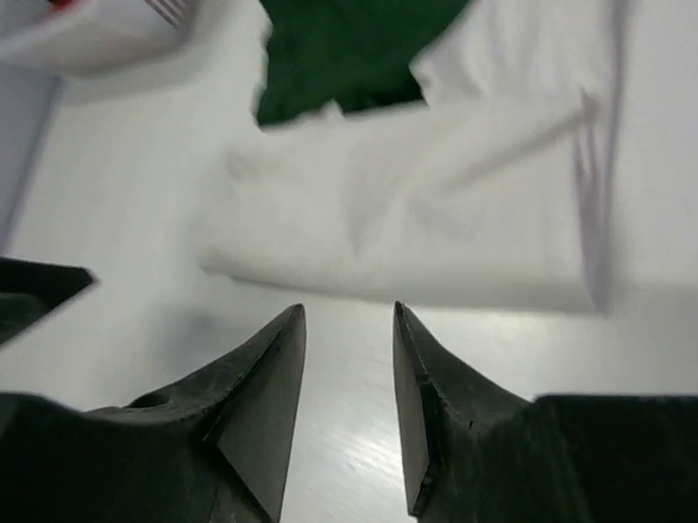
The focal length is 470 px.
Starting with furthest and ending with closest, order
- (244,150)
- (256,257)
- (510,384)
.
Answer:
1. (244,150)
2. (256,257)
3. (510,384)

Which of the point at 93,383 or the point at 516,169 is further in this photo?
the point at 93,383

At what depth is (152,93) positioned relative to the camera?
55.5cm

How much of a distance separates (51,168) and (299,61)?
494 millimetres

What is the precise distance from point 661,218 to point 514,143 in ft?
0.26

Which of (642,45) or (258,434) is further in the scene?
(642,45)

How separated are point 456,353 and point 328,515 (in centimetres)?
12.3

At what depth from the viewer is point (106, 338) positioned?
1.556 ft

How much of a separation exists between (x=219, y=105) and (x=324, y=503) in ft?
1.20

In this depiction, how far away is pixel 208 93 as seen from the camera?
478mm

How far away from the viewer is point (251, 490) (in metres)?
0.09

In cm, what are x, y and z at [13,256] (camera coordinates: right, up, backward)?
(-48.3, 0.8, -68.2)

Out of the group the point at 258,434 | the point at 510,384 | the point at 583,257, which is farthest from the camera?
the point at 510,384

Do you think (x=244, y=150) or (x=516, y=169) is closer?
(x=516, y=169)

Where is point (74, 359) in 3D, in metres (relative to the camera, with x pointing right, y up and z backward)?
(-0.291, -0.104, -0.502)

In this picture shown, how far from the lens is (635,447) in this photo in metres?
0.03

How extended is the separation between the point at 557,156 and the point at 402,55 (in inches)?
5.52

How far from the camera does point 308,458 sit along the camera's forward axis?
29.3 cm

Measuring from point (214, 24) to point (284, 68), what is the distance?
17.6 centimetres

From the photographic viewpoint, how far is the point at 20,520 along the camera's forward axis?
0.04 m

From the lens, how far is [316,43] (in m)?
0.38

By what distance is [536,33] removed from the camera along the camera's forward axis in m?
0.27

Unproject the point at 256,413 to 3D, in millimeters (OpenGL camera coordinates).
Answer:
(-18, -29, -90)
